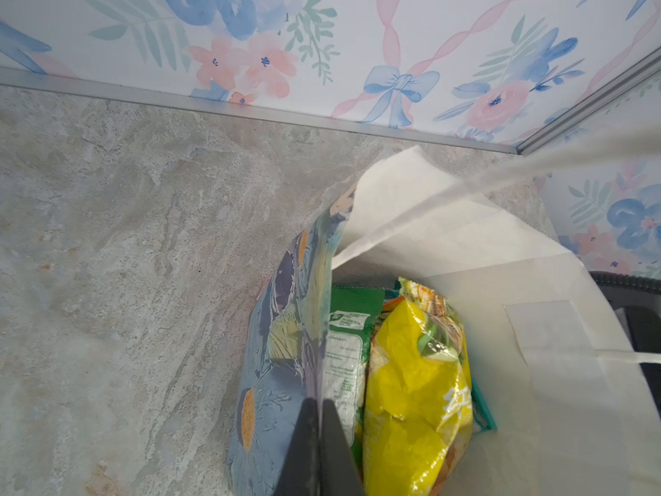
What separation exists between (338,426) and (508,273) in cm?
15.5

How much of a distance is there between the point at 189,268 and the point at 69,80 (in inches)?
10.43

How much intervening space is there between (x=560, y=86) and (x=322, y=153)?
0.553 meters

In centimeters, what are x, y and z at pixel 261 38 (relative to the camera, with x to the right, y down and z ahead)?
(-9.1, -25.5, 36.5)

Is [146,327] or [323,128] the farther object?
[323,128]

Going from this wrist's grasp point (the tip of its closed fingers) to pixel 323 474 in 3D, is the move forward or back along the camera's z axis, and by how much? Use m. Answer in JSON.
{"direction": "back", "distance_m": 0.028}

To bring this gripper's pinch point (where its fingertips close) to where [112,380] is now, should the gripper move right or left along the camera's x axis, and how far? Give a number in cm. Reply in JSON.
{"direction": "left", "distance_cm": 20.3}

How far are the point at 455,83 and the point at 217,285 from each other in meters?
0.532

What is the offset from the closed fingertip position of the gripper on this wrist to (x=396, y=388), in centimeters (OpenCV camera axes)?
(3.9, 1.8, 5.7)

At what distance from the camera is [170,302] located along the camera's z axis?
0.973 feet

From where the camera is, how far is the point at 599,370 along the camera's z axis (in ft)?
0.572

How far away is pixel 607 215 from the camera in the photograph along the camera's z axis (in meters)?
0.675

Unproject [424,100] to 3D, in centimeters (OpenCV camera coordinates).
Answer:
(17.9, -26.4, 54.6)

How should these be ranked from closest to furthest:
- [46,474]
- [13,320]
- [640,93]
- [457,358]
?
[457,358] → [46,474] → [13,320] → [640,93]

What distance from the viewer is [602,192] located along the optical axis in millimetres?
680

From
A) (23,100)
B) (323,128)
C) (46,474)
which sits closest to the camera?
(46,474)

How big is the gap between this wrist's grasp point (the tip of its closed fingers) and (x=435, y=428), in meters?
0.082

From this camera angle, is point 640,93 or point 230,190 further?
point 640,93

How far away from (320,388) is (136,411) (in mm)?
270

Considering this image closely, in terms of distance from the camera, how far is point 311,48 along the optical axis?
395 mm

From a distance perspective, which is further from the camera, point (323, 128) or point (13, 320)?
point (323, 128)

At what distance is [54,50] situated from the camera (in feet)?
1.027

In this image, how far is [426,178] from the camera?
0.430ft

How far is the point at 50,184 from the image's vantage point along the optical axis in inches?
11.18

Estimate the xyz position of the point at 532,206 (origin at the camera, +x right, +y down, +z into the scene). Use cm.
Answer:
(49.4, -9.4, 69.9)

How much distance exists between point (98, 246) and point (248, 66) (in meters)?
0.290

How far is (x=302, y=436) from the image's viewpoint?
7.4cm
